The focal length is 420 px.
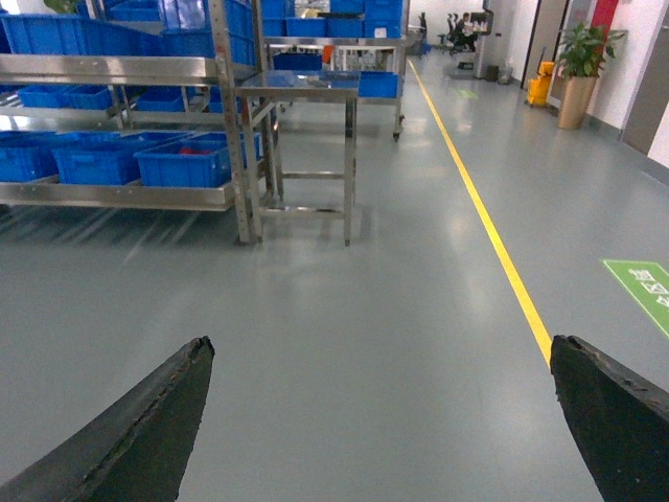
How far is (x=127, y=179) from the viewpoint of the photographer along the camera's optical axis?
202.5 cm

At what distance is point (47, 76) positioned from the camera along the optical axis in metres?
1.693

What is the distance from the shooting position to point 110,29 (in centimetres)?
180.6

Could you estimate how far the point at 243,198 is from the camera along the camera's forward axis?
6.793 feet

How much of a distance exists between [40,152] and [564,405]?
2.553 meters

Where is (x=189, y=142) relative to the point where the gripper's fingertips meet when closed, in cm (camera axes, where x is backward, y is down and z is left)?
(-221.0, -67.6, 83.7)

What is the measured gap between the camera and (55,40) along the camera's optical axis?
1693mm

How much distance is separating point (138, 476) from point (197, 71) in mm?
1837

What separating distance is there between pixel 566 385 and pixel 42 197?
2.407 m

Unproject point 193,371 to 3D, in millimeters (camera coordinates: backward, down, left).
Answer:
(-88, 23, 31)

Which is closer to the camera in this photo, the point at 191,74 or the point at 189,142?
the point at 191,74

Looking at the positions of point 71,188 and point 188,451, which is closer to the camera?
point 188,451

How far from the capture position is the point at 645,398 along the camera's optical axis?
7.9cm

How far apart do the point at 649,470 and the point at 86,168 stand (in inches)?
91.28

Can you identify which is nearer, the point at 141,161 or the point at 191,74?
the point at 191,74

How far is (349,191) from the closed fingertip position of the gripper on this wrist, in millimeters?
1991

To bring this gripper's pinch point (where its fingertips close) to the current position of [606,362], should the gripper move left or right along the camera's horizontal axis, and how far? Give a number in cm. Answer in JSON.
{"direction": "right", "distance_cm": 4.8}

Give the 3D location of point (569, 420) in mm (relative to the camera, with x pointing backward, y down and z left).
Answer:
(-94, 36, -52)

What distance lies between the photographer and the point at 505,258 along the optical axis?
211.7 centimetres

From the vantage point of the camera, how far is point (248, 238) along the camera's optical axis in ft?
7.222

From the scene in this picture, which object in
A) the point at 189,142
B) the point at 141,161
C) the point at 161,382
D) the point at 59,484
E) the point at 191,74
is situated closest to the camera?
the point at 59,484

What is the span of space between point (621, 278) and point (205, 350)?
2.316 meters

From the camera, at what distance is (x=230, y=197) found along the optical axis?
2.012 meters

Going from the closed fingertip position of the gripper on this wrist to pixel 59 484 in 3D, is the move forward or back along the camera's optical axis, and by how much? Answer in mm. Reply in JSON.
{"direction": "back", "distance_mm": 42}

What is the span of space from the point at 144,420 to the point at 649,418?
8.8 cm

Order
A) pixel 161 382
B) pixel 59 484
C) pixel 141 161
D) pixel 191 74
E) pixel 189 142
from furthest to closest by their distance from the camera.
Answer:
pixel 189 142 → pixel 141 161 → pixel 191 74 → pixel 161 382 → pixel 59 484

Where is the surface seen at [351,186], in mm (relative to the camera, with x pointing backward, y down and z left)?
(-2048, -362, -57)
